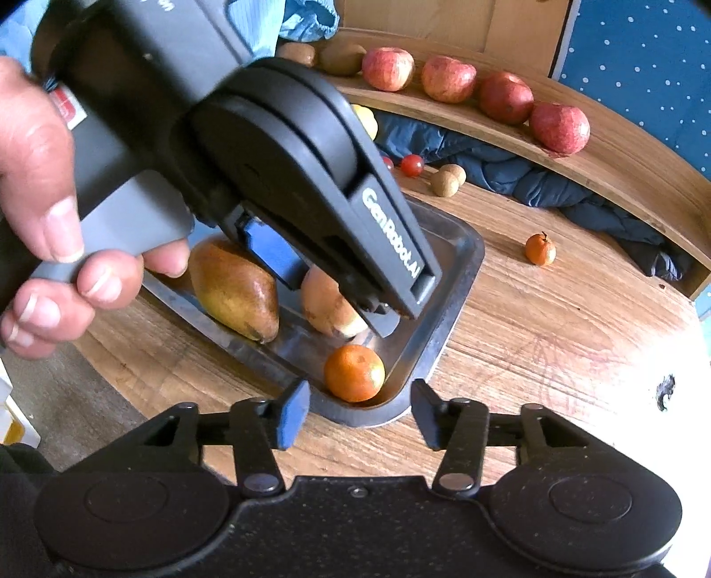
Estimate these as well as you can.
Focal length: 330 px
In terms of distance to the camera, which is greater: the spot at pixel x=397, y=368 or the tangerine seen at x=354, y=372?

spot at pixel x=397, y=368

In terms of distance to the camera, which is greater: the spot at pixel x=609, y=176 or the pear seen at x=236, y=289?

spot at pixel x=609, y=176

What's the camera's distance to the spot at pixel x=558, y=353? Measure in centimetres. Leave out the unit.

21.3

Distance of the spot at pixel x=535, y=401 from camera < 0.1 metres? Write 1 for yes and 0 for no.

0

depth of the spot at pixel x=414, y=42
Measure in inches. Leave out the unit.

12.6

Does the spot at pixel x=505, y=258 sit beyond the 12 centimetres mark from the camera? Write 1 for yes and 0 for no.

1

